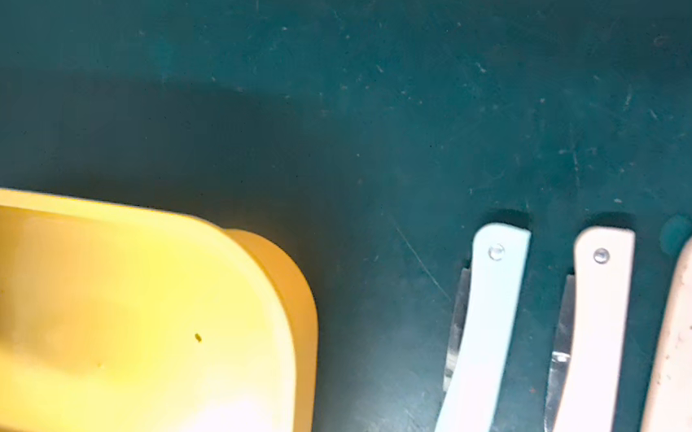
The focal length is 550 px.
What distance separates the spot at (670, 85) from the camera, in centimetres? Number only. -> 21.9
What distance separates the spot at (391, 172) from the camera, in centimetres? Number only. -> 24.4
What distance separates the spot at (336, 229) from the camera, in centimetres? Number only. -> 25.0
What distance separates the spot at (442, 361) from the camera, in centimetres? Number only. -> 24.1
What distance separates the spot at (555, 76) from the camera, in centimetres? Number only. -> 22.8
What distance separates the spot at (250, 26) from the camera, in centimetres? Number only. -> 25.7
